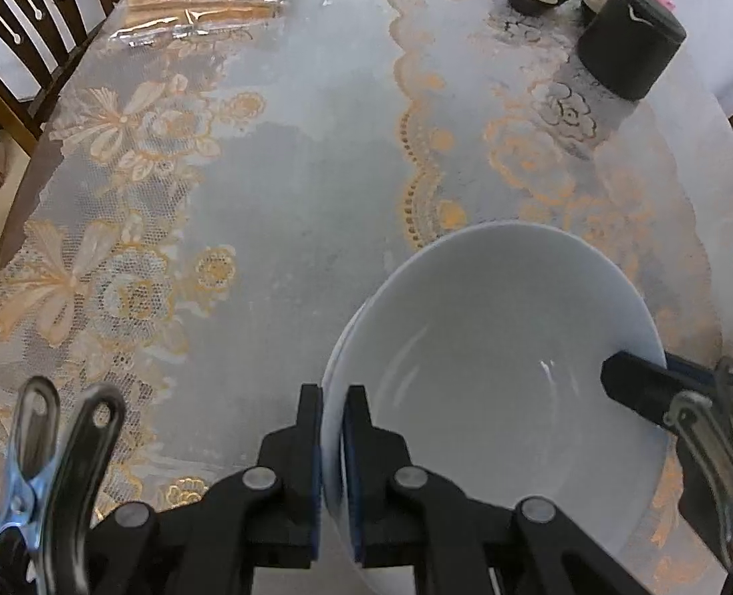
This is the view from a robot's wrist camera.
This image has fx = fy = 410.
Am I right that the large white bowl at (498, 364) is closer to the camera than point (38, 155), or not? Yes.
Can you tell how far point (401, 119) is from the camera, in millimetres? About 257 millimeters.
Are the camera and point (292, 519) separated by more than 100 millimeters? No.
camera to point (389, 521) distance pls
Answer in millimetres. About 71 millimeters.
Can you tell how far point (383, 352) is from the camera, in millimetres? About 129 millimeters.
